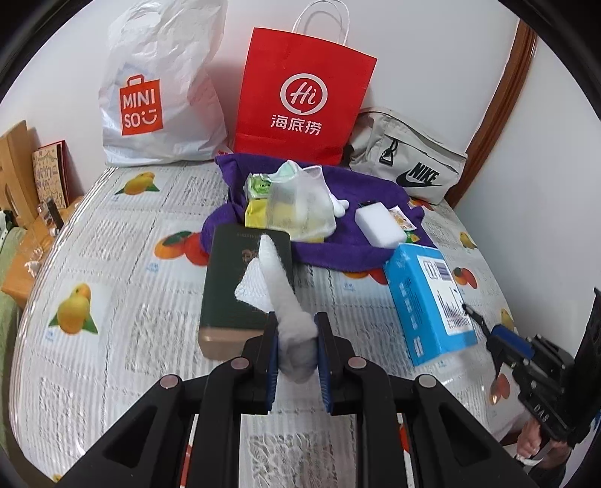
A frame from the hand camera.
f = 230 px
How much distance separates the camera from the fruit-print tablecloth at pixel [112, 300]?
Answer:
about 7.3 in
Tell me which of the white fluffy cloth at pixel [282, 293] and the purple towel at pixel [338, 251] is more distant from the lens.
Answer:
the purple towel
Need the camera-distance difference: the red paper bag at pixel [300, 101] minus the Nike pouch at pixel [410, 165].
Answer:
about -3.9 in
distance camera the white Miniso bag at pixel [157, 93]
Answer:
about 9.6 in
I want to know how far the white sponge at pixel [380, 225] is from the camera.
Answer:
about 13.4 in
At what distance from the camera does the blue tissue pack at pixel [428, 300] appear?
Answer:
about 9.2 in
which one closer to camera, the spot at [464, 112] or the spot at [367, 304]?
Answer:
the spot at [367, 304]
